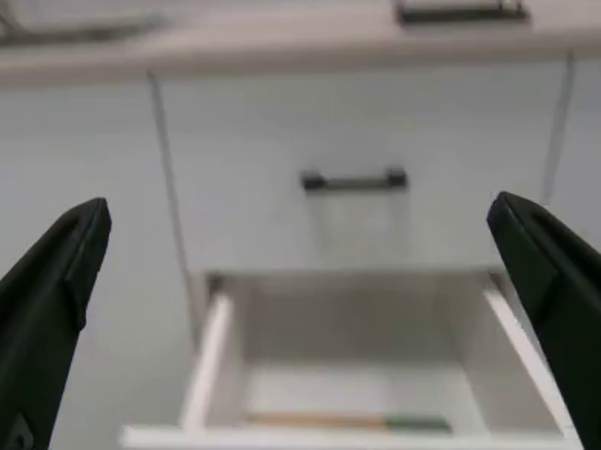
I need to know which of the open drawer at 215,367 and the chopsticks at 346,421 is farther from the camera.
The chopsticks.
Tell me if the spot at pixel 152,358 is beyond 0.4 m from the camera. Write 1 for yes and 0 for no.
1
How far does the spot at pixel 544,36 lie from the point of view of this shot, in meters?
0.446 m.
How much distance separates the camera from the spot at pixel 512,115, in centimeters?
48.5 cm.
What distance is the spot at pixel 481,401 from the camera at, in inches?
23.3 in.
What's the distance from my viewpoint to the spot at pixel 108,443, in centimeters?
64.8 cm.
